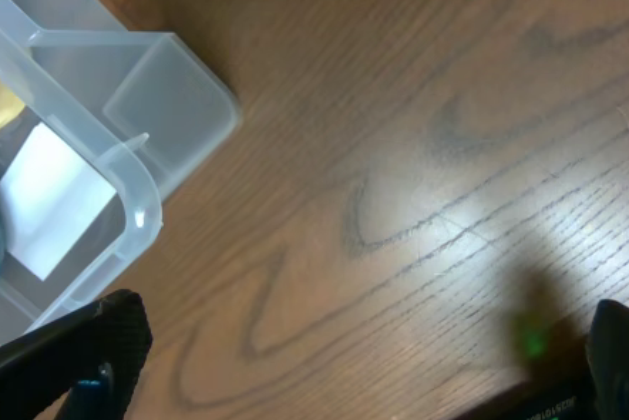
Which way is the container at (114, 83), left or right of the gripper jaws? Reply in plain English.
Left.
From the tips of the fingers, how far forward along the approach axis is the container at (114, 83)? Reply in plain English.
It's 218 mm.
